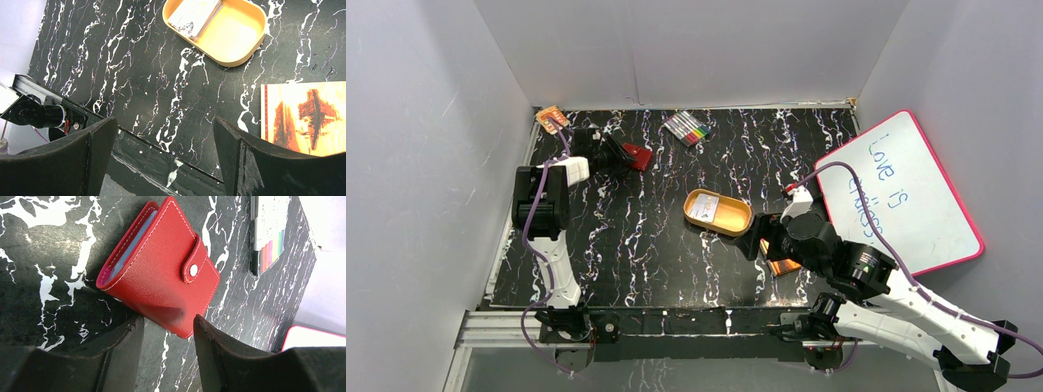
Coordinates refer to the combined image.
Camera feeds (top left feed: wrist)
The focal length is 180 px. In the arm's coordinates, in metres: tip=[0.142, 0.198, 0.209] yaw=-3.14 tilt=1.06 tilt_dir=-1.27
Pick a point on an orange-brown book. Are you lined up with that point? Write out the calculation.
Orange-brown book: at (302, 118)
Where the gripper would land if it went straight down: (217, 120)
Offset right in the picture ~ 0.127 m
Offset up in the picture ~ 0.002 m
Picture right, in the arm's axes = (cos(yaw), sin(yaw)) = (cos(-3.14), sin(-3.14)) = (-1.000, -0.002)
Picture up, in the arm's axes = (-sin(yaw), cos(yaw)) = (0.002, -1.000)
Move = offset right * picture right + offset up * picture up = 0.127 * (-1.000, -0.002) + 0.002 * (0.002, -1.000) = (-0.127, -0.002) m
Target = tip + move = (0.142, 0.198) + (-0.127, -0.002) = (0.015, 0.196) m
Length of the move = sqrt((-0.127)**2 + (-0.002)**2) = 0.127 m
Lined up (within 0.02 m)? 0.127 >= 0.02, so no
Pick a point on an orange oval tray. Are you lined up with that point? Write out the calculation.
Orange oval tray: at (245, 57)
Where the gripper would land if it went straight down: (217, 120)
Offset right in the picture ~ 0.055 m
Offset up in the picture ~ 0.099 m
Picture right, in the arm's axes = (cos(yaw), sin(yaw)) = (cos(-3.14), sin(-3.14)) = (-1.000, -0.002)
Picture up, in the arm's axes = (-sin(yaw), cos(yaw)) = (0.002, -1.000)
Move = offset right * picture right + offset up * picture up = 0.055 * (-1.000, -0.002) + 0.099 * (0.002, -1.000) = (-0.055, -0.099) m
Target = tip + move = (0.142, 0.198) + (-0.055, -0.099) = (0.087, 0.099) m
Length of the move = sqrt((-0.055)**2 + (-0.099)**2) = 0.113 m
Lined up (within 0.02 m)? 0.113 >= 0.02, so no
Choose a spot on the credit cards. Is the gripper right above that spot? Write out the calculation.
Credit cards: at (195, 16)
Where the gripper would land if it went straight down: (217, 120)
Offset right in the picture ~ -0.024 m
Offset up in the picture ~ 0.190 m
Picture right, in the arm's axes = (cos(yaw), sin(yaw)) = (cos(-3.14), sin(-3.14)) = (-1.000, -0.002)
Picture up, in the arm's axes = (-sin(yaw), cos(yaw)) = (0.002, -1.000)
Move = offset right * picture right + offset up * picture up = -0.024 * (-1.000, -0.002) + 0.190 * (0.002, -1.000) = (0.024, -0.190) m
Target = tip + move = (0.142, 0.198) + (0.024, -0.190) = (0.166, 0.008) m
Length of the move = sqrt(0.024**2 + (-0.190)**2) = 0.192 m
Lined up (within 0.02 m)? 0.192 >= 0.02, so no
